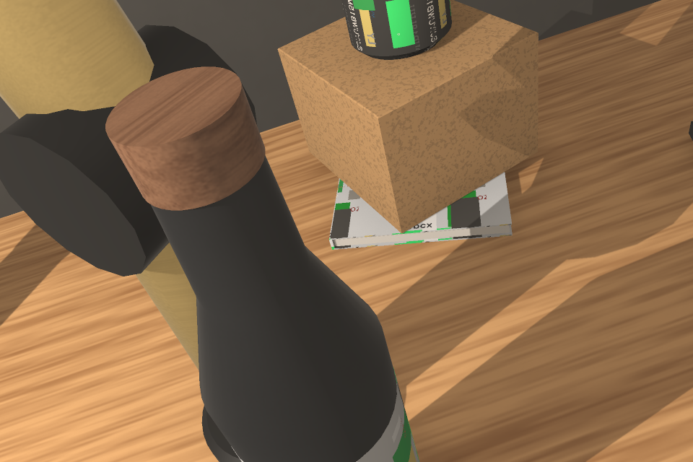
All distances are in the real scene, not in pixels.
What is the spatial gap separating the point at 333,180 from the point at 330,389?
0.323m

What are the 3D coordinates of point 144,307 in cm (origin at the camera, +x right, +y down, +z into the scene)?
(-14.0, 5.3, 42.1)

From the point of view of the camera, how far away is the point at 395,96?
35.4 centimetres

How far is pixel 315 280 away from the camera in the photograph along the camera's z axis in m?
0.163

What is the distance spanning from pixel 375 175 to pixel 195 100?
10.57 inches

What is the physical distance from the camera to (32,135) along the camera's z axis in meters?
0.163

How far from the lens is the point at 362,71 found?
0.383 meters

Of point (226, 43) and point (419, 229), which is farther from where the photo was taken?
point (226, 43)

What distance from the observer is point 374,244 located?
1.367ft

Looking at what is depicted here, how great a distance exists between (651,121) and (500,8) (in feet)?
0.912

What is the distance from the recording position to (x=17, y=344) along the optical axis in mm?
421

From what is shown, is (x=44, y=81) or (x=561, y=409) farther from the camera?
(x=561, y=409)

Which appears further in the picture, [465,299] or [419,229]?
[419,229]

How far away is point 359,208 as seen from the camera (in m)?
0.432

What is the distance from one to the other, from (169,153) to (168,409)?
0.273 metres

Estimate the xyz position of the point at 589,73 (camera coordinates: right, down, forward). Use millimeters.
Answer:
(204, -132, 511)

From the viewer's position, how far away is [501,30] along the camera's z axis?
38.3 cm
